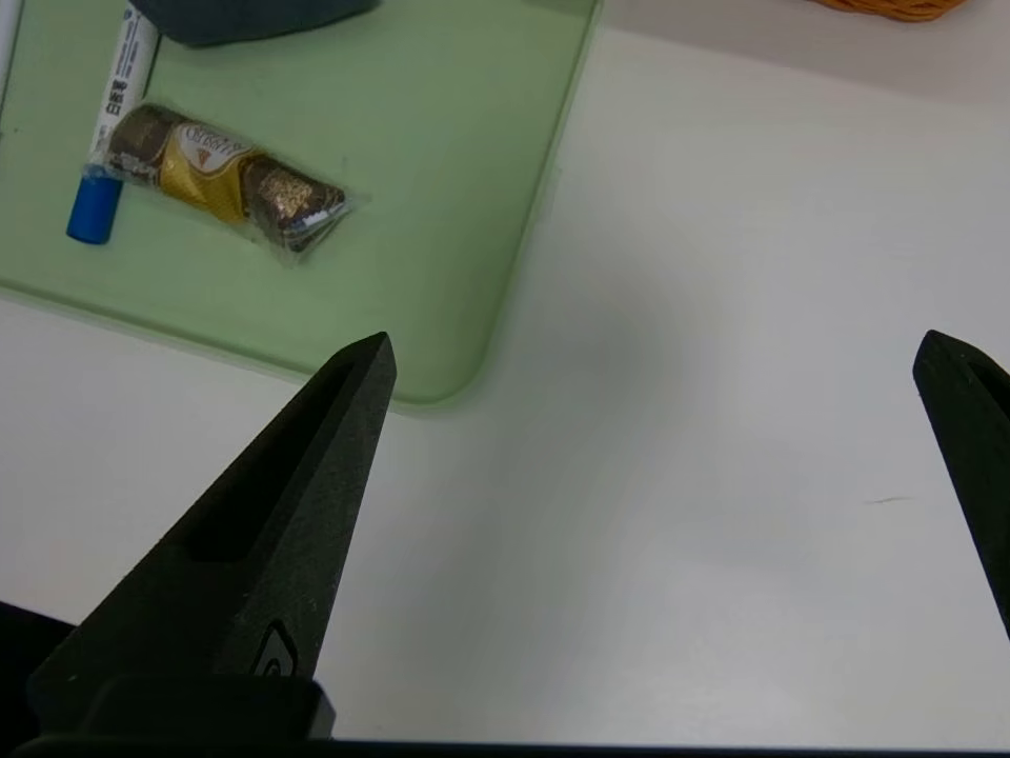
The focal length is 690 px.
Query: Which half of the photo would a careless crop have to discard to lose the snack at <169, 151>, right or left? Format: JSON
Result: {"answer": "left"}
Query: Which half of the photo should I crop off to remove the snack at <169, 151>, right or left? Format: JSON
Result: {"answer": "left"}
